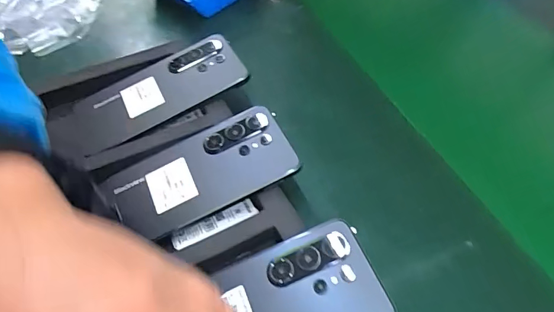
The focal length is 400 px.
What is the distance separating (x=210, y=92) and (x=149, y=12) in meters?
0.235

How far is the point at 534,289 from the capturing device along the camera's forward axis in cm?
30.7

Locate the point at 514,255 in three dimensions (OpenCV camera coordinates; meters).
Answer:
(0.184, 0.077, 0.320)

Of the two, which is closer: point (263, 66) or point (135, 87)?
point (135, 87)

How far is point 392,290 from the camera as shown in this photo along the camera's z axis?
31.2 cm

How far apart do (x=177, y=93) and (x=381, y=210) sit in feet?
0.725

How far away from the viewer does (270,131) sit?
0.345 meters

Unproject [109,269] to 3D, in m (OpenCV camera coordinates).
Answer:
(-0.067, 0.045, 0.160)

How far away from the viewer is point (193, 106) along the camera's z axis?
0.378 m

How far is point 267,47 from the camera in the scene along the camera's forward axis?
48.5 cm

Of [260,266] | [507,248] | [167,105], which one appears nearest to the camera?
[260,266]

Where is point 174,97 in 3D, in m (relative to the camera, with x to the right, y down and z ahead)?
(-0.100, -0.057, 0.384)

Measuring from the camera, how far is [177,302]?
0.162m

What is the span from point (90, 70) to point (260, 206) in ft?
0.814

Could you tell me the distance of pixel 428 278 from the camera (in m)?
0.318

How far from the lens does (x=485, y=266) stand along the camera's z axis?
1.045ft

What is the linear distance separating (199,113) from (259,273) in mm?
167

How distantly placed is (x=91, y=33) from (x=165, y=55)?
0.150 meters

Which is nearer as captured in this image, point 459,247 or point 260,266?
point 260,266

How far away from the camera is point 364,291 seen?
0.871 feet

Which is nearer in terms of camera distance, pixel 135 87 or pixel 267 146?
pixel 267 146

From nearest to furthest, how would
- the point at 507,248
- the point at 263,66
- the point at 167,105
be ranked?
the point at 507,248 < the point at 167,105 < the point at 263,66

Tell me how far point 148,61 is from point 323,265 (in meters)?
0.282
